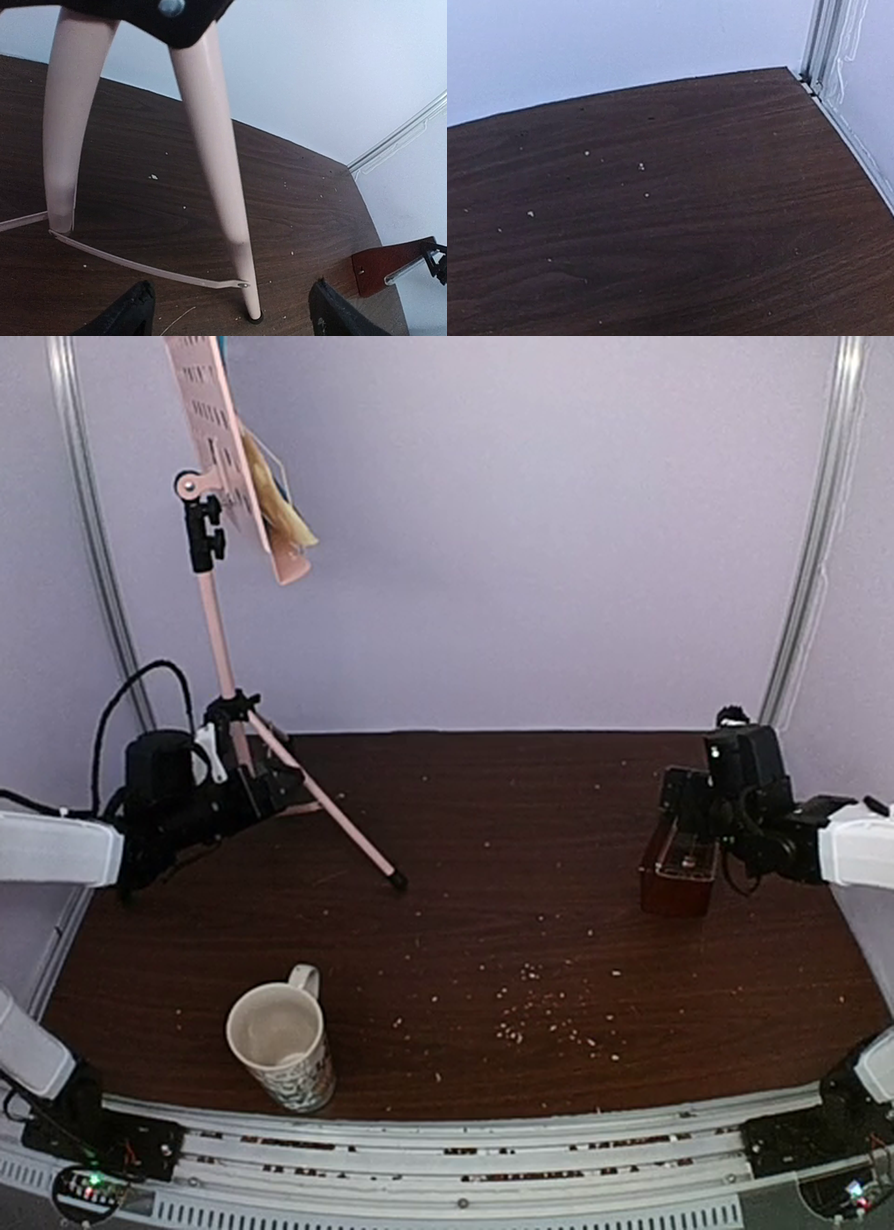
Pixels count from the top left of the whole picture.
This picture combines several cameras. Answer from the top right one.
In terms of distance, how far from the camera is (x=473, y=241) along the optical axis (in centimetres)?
31.9

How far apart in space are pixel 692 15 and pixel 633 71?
96 millimetres

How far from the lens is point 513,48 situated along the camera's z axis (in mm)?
398

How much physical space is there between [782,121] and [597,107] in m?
0.21

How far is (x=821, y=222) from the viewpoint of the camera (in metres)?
0.33

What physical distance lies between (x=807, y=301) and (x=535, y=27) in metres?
0.37

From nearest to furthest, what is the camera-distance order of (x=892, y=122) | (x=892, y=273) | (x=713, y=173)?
(x=892, y=273), (x=713, y=173), (x=892, y=122)

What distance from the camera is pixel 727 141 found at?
0.40 meters

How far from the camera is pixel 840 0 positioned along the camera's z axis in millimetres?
419

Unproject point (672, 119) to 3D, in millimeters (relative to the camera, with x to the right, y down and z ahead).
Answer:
(3, -52, 424)

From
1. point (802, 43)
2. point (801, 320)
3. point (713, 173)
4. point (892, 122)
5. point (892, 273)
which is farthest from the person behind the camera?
point (802, 43)

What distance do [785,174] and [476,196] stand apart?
300 millimetres

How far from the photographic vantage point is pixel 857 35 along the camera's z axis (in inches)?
16.86

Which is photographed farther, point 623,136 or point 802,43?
point 802,43

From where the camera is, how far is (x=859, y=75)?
44.3 centimetres

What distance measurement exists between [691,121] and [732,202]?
11.4 cm

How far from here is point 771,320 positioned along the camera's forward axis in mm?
272

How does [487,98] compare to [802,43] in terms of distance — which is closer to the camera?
[487,98]

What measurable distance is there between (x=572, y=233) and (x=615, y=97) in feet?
0.62

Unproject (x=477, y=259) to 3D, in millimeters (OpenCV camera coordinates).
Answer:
(-165, 77, 306)

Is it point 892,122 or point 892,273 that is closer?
point 892,273

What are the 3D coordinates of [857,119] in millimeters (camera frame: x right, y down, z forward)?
(236, -64, 464)

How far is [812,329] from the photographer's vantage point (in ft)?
0.87
